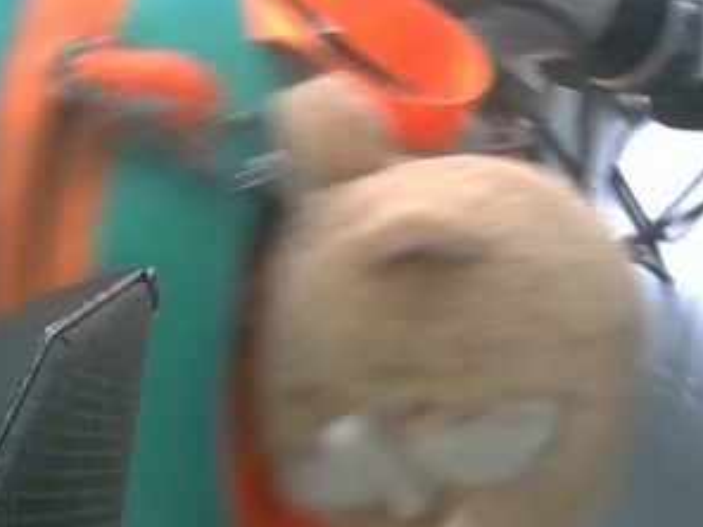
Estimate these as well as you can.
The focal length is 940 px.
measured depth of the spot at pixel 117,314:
91 millimeters
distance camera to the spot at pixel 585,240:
165 millimeters
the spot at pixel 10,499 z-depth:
65 millimeters
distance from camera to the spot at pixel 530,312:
158 millimeters
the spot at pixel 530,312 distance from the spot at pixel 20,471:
106 millimeters
